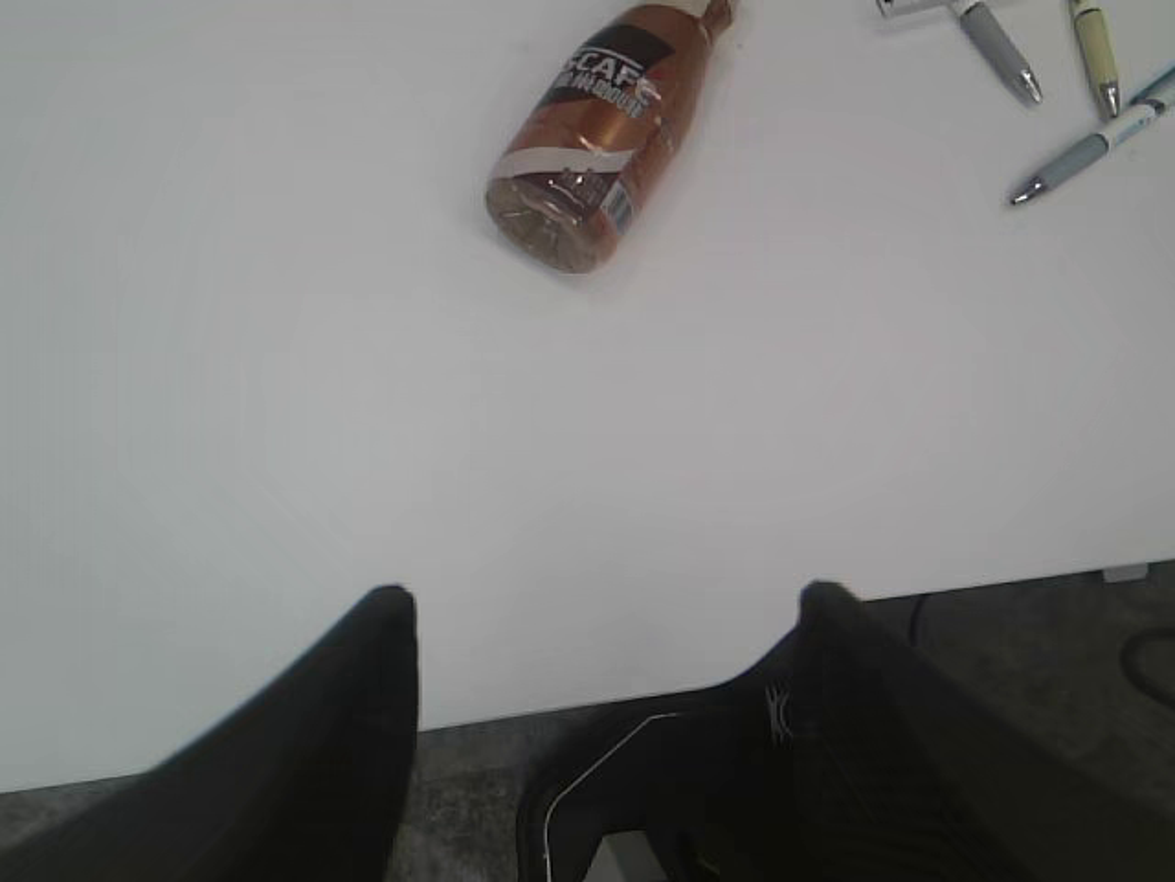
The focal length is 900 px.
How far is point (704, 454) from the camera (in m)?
0.380
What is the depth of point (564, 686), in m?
0.354
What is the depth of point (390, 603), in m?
0.110
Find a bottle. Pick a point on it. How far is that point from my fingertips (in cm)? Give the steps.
Where the fingertips would meet: at (605, 649), depth: about 12.0 cm
Bottle: at (581, 169), depth: about 33.9 cm
Ahead = object depth - fingertip depth = 33.9 - 12.0 = 21.9 cm
Right of the fingertips: about -0.5 cm
Down from the fingertips: about -12.2 cm
Total distance = sqrt(ahead^2 + right^2 + down^2) = sqrt(21.9^2 + (-0.5)^2 + (-12.2)^2) = 25.1 cm
